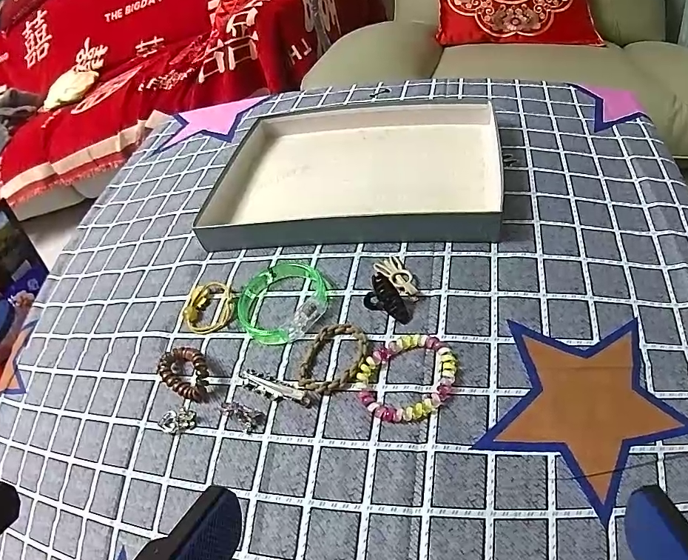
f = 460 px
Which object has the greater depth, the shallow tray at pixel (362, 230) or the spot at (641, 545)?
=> the shallow tray at pixel (362, 230)
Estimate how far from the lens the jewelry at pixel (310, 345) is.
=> about 13.7 inches
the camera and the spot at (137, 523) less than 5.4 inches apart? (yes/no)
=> no
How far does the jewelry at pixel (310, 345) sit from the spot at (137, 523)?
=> about 7.7 inches
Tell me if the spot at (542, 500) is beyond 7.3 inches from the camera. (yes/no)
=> yes
